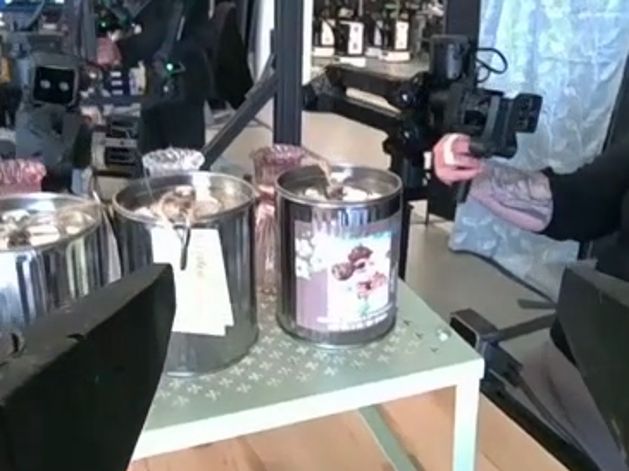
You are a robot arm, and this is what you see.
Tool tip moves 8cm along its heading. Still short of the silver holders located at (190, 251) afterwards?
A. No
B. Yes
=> B
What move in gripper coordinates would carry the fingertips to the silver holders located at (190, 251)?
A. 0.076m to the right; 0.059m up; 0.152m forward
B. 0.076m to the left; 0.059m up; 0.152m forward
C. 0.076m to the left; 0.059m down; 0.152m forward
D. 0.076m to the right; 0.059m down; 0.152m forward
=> C
